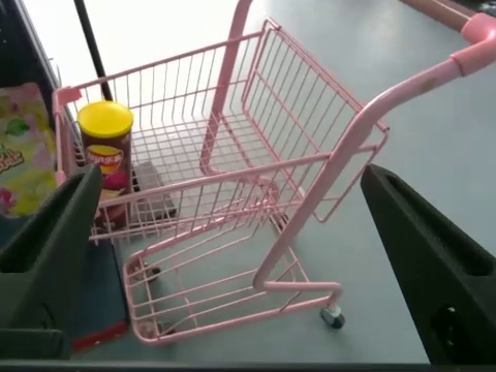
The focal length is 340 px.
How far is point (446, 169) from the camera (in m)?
1.52
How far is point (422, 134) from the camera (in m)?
1.66
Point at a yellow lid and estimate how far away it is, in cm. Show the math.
Location: (103, 117)
Opposite edges: (78, 119), (132, 119)
Size in pixels = 132 - 78 = 54 px
True size ≈ 6.6 cm
Distance from the camera = focal length × true size / size in pixels = 340 × 6.6 / 54 = 41.6 cm
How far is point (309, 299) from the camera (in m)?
1.08
